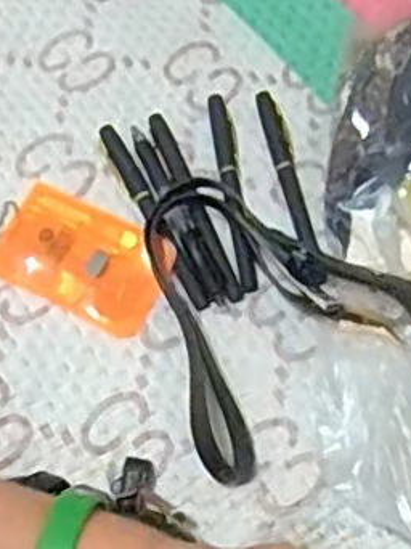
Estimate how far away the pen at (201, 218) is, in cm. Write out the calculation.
Edges: (152, 114), (240, 299)
Physical size across the line of sight: about 13.3 cm
Size in pixels = sqrt((240 - 152)^2 + (299 - 114)^2) = 205 px
Focal length: about 910 px
Depth = focal length * physical size / size in pixels = 910 * 13.3 / 205 = 59.0 cm
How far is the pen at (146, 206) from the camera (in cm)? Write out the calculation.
Edges: (105, 125), (209, 305)
Physical size across the line of sight: about 13.4 cm
Size in pixels = sqrt((209 - 105)^2 + (305 - 125)^2) = 208 px
Depth = focal length * physical size / size in pixels = 910 * 13.4 / 208 = 58.6 cm
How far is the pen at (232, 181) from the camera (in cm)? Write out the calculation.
Edges: (217, 94), (249, 292)
Physical size across the line of sight: about 13.1 cm
Size in pixels = sqrt((249 - 217)^2 + (292 - 94)^2) = 201 px
Depth = focal length * physical size / size in pixels = 910 * 13.1 / 201 = 59.3 cm
